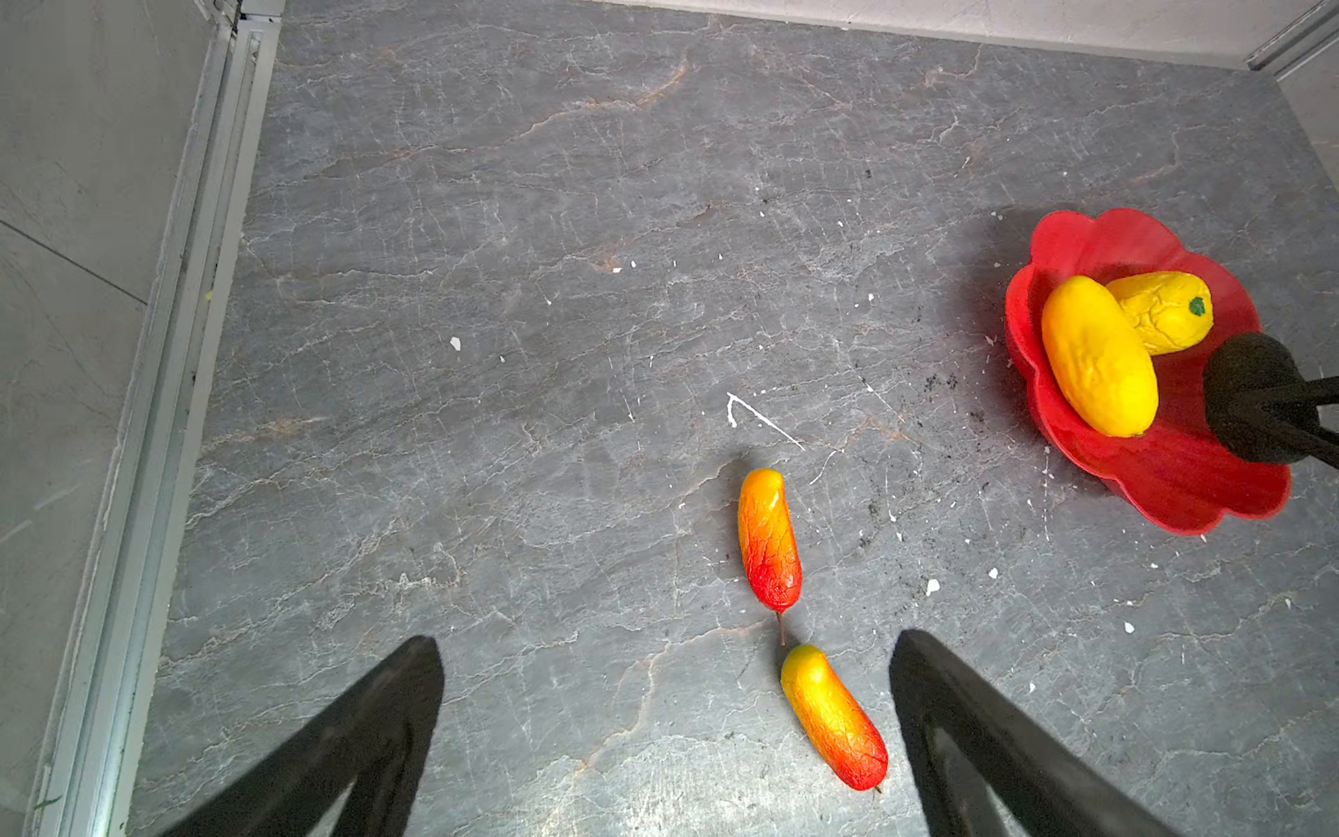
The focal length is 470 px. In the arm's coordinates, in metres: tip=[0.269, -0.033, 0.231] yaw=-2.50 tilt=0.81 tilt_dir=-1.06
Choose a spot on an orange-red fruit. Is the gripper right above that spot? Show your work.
Orange-red fruit: at (769, 550)
Where the gripper would land: (619, 609)
Offset right in the image ≈ 0.093 m
Offset up in the image ≈ 0.032 m
Image right, in the arm's axes = (cos(yaw), sin(yaw)) = (cos(-2.50), sin(-2.50)) = (-0.801, -0.598)
Image up, in the arm's axes = (-sin(yaw), cos(yaw)) = (0.598, -0.801)
Move = offset right * image right + offset up * image up = 0.093 * (-0.801, -0.598) + 0.032 * (0.598, -0.801) = (-0.055, -0.081) m
Goal = tip + move = (0.269, -0.033) + (-0.055, -0.081) = (0.214, -0.114) m
Length of the move = sqrt((-0.055)^2 + (-0.081)^2) = 0.098 m
Lined up (within 0.02 m)? 0.098 >= 0.02, so no
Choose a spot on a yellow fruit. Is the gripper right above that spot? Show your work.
Yellow fruit: at (1095, 347)
Where the gripper would land: (619, 609)
Offset right in the image ≈ 0.356 m
Offset up in the image ≈ 0.169 m
Image right, in the arm's axes = (cos(yaw), sin(yaw)) = (cos(-2.50), sin(-2.50)) = (-0.801, -0.598)
Image up, in the arm's axes = (-sin(yaw), cos(yaw)) = (0.598, -0.801)
Move = offset right * image right + offset up * image up = 0.356 * (-0.801, -0.598) + 0.169 * (0.598, -0.801) = (-0.184, -0.348) m
Goal = tip + move = (0.269, -0.033) + (-0.184, -0.348) = (0.085, -0.381) m
Length of the move = sqrt((-0.184)^2 + (-0.348)^2) = 0.394 m
Lined up (within 0.02 m)? 0.394 >= 0.02, so no
